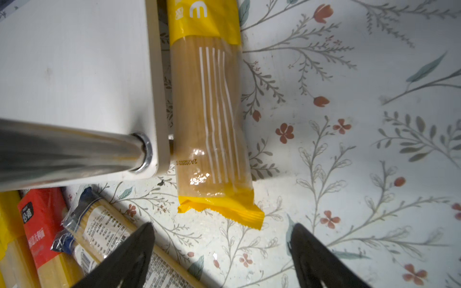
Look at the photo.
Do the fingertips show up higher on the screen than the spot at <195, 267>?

yes

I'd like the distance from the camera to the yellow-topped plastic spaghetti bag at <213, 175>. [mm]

130 millimetres

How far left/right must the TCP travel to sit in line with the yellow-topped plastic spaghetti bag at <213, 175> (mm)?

5 millimetres to the left

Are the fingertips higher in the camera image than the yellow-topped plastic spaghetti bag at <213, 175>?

no

